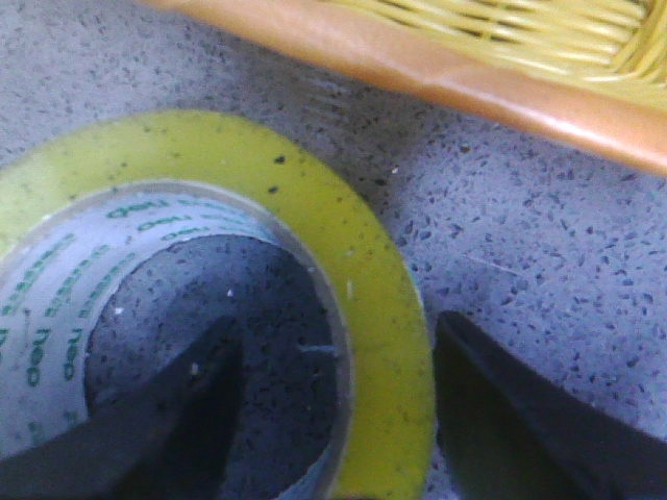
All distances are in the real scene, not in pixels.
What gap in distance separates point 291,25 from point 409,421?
0.071 meters

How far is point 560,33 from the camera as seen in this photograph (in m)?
0.140

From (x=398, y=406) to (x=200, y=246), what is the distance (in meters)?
0.081

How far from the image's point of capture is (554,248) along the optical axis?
0.141 m

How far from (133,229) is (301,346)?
0.053m

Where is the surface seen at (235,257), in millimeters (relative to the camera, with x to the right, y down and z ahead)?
(-28, 8, 145)

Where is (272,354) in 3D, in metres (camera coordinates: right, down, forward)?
(-0.017, 0.034, 0.140)

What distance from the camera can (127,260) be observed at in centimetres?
13.8

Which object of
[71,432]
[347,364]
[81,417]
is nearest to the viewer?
[71,432]

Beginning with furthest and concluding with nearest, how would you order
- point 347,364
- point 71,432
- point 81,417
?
1. point 81,417
2. point 347,364
3. point 71,432

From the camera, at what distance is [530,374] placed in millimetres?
91

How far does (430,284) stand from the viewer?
0.141 meters

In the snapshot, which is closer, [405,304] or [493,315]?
[405,304]

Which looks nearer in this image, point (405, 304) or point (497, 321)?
point (405, 304)

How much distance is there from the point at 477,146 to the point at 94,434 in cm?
12.1

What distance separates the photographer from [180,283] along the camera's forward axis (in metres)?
0.147

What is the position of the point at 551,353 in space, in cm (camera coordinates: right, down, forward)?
(5.7, 3.3, 13.5)

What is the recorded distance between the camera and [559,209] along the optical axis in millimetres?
143

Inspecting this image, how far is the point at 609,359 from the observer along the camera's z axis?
13.4 cm

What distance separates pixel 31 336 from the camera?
0.119 m

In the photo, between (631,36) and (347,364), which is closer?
(347,364)

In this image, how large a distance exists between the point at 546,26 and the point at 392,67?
77mm

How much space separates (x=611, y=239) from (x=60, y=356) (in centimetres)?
14.7
